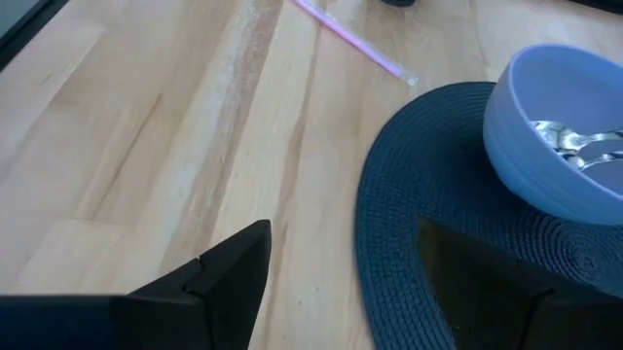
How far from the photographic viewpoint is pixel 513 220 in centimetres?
25.1

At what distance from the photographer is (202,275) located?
0.065 meters

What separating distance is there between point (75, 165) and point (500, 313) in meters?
0.247

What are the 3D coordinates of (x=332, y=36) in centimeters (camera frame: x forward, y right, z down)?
(32.9, 2.0, -14.7)

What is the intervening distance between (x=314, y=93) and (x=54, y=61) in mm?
210

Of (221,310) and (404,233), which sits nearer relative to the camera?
(221,310)

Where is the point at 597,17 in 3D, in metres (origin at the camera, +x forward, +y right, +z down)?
(0.471, 0.427, -0.239)

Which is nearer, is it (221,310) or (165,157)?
(221,310)

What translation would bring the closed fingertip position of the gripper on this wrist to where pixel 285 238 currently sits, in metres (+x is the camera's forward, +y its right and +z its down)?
(0.102, -0.029, 0.023)

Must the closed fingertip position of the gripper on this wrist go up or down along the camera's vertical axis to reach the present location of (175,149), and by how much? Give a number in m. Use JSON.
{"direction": "up", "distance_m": 0.038}

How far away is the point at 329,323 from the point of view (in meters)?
0.190

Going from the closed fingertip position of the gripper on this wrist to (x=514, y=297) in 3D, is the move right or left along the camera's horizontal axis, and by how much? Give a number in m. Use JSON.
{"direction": "right", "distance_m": 0.029}

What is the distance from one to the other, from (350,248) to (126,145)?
174 mm

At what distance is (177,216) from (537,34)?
19.32 inches

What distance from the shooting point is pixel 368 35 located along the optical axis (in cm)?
34.2

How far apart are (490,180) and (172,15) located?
329mm

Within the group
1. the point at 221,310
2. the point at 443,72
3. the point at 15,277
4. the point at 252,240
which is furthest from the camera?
the point at 443,72

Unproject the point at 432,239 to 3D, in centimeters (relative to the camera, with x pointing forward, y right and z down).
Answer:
(9.4, 3.6, 1.9)

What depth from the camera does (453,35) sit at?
374mm

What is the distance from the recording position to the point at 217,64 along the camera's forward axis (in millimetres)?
279

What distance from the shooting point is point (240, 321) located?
0.251ft

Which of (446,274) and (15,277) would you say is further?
(15,277)

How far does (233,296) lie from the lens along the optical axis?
0.071 metres

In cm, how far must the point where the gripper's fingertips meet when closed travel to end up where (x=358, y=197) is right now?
12.8

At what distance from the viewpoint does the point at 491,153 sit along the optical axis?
0.239 metres

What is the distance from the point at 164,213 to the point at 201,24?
19.6 centimetres

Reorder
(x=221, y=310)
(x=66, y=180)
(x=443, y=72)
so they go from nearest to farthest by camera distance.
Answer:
1. (x=221, y=310)
2. (x=66, y=180)
3. (x=443, y=72)
